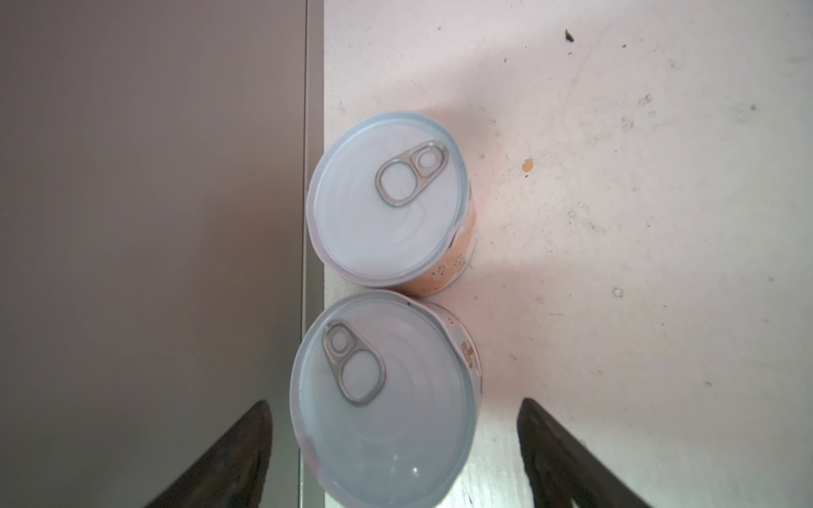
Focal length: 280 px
The white-lidded tin seen at x=391, y=214 sits 12 cm from the camera.
In the plane normal to the approach direction, the tool must move to align with the white-lidded tin seen at x=391, y=214 by 0 cm right and 5 cm up.
